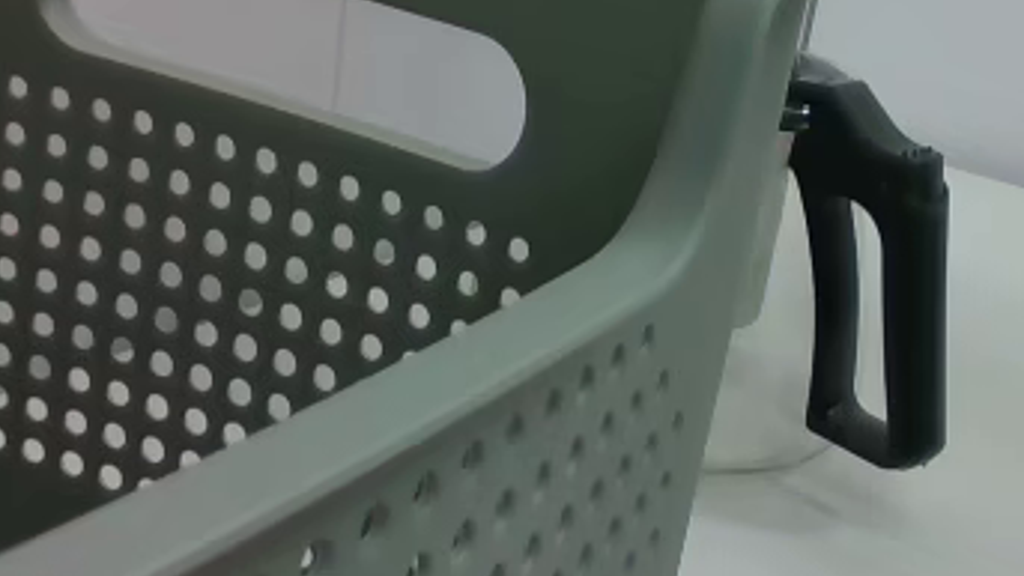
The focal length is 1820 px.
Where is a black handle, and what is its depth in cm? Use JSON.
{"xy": [852, 159], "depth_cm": 49.0}
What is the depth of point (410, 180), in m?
0.354
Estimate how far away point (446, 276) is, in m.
0.353
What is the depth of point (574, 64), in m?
0.327
